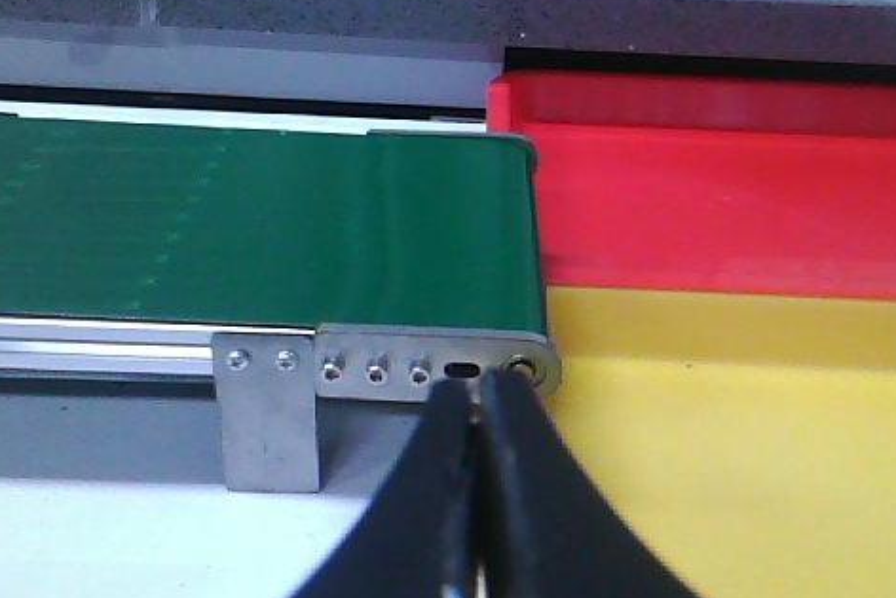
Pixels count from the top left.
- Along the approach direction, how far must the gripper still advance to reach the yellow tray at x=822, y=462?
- It's 19.9 cm.
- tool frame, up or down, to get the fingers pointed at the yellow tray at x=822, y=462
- You'd move down.
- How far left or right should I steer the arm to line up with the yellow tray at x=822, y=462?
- 12.6 cm to the right, more or less.
